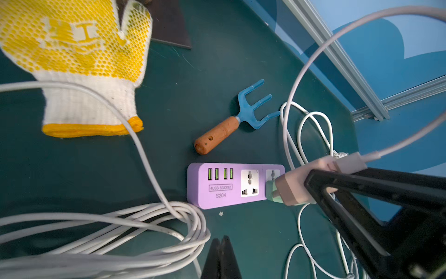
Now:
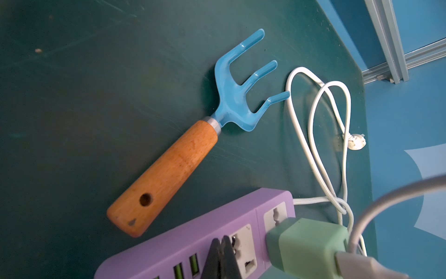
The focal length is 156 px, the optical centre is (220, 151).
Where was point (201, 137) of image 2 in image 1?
[232, 121]
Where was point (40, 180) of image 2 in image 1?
[174, 125]
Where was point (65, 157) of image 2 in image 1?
[181, 120]
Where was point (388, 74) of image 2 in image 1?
[371, 113]
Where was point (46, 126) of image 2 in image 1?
[177, 108]
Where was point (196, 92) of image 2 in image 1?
[228, 105]
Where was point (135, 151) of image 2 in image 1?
[203, 124]
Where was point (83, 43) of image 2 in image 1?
[190, 82]
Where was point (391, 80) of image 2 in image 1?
[375, 118]
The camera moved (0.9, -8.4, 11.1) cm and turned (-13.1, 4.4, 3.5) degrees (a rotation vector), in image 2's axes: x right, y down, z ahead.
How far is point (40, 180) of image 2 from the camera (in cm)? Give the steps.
Same point in image 1: (174, 125)
Lens distortion: small
Corrected for the turn = (174, 125) rotated by (13.1, -4.4, -3.5) degrees = (154, 89)
Parallax in x = 154 − 40 = 114 px
Pixels from centre = 154 − 220 = -66 px
Depth = (focal length × move right − pixels from centre × move ahead) / parallax = (156 × 0.9 − (-66) × 11.1) / 114 = (140.4 − (-732.6)) / 114 = 873 / 114 = 7.7 cm
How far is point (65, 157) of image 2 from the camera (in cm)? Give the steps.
Same point in image 1: (181, 120)
Lens distortion: small
Corrected for the turn = (181, 120) rotated by (13.1, -4.4, -3.5) degrees = (161, 82)
Parallax in x = 161 − 65 = 96 px
Pixels from centre = 161 − 220 = -59 px
Depth = (focal length × move right − pixels from centre × move ahead) / parallax = (156 × 0.9 − (-59) × 11.1) / 96 = (140.4 − (-654.9)) / 96 = 795.3 / 96 = 8.3 cm
